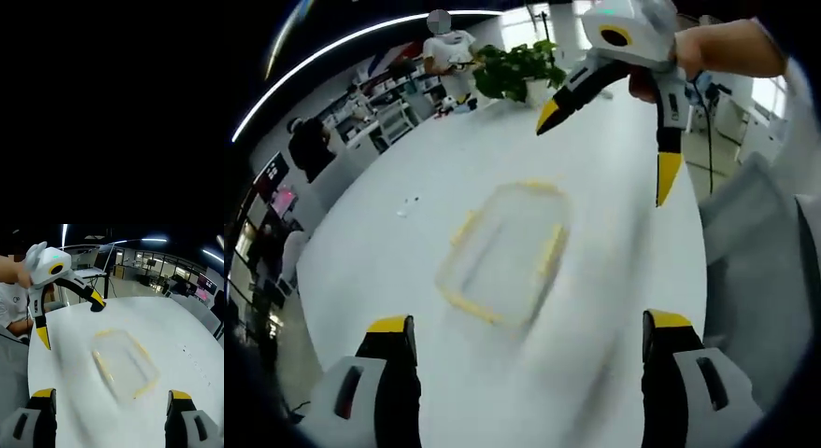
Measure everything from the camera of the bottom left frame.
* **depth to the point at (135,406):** 19.5 centimetres
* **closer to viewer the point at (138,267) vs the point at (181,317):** The point at (181,317)
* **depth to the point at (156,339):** 37.6 centimetres
